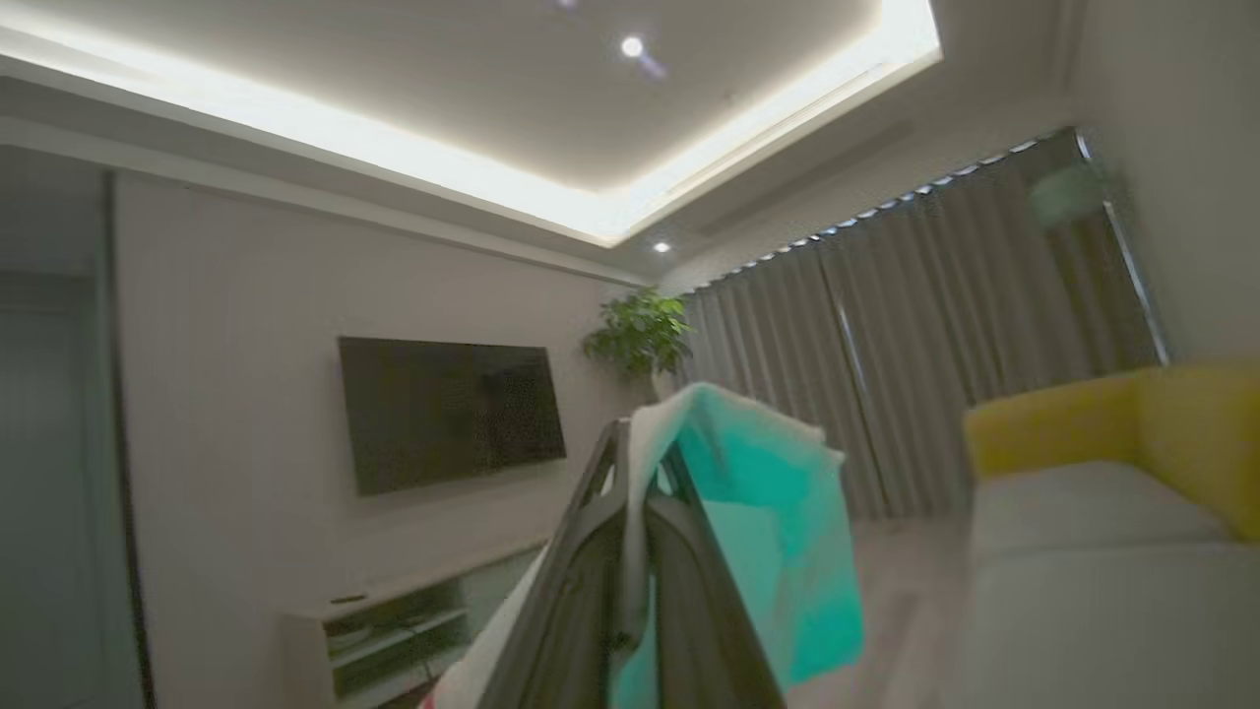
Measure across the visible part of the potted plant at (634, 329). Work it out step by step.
Actual span ~ 68.8 cm
Opposite edges: (601, 311), (684, 356)
Apparent span = sqrt((684 - 601)**2 + (356 - 311)**2) = 94 px
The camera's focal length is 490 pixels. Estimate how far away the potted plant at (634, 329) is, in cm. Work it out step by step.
Depth = focal length * actual span / apparent span = 490 * 68.8 / 94 = 358.6 cm
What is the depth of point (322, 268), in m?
2.215
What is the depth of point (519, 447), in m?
2.724
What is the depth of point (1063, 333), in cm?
271.4
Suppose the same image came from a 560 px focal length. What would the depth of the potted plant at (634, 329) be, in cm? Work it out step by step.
Depth = focal length * actual span / apparent span = 560 * 68.8 / 94 = 409.9 cm
